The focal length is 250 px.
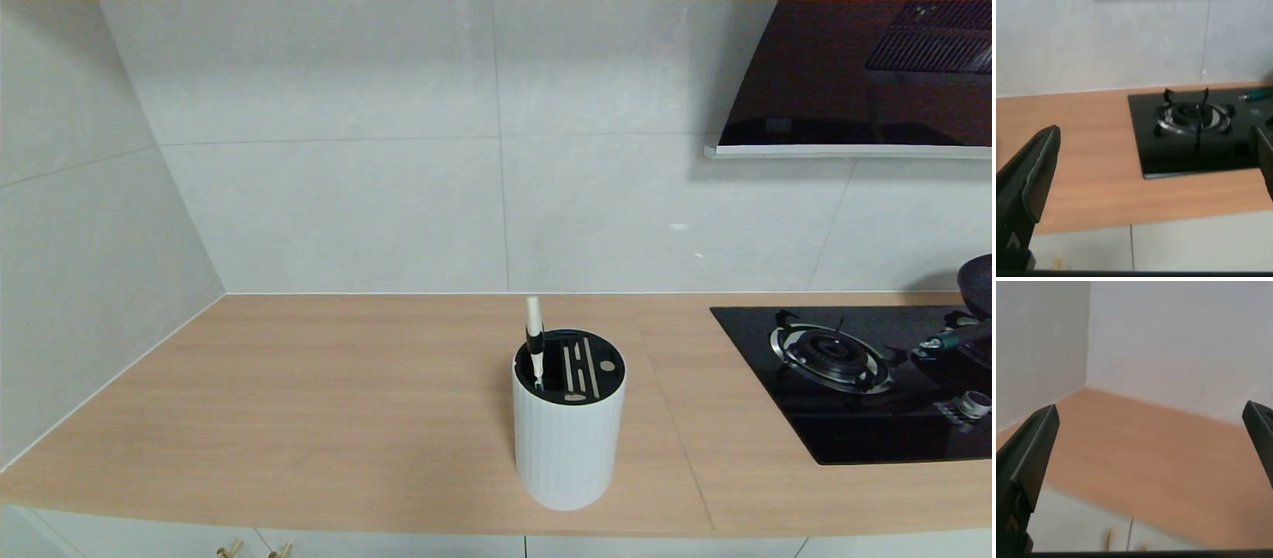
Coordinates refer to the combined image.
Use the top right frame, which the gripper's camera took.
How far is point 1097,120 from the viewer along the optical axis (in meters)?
0.74

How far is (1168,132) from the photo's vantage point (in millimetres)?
682

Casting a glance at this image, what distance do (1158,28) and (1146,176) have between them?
1.761ft

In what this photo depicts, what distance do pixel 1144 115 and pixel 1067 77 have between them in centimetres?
33.6

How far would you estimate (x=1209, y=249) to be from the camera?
576mm

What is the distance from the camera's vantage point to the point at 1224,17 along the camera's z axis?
841 mm

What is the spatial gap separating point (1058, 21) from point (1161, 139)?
1.639 feet

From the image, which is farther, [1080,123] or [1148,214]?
[1080,123]

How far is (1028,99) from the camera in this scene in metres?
0.88

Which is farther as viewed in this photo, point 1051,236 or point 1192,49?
point 1192,49

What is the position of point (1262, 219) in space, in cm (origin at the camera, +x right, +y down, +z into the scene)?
(27.1, 17.2, 52.7)

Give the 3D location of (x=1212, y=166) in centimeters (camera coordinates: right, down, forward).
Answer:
(17.5, 6.2, 56.9)

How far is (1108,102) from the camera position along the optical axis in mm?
849

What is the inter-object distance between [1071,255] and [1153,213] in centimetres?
19.8

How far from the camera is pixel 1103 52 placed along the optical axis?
0.86 metres

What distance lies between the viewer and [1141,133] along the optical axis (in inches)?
26.68

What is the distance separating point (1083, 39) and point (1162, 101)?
13.02 inches

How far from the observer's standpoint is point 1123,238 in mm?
503

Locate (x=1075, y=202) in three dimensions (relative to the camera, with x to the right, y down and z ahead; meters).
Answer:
(-0.113, 0.123, 0.487)

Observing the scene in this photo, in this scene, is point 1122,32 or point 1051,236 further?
point 1122,32

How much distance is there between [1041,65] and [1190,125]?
0.55 metres
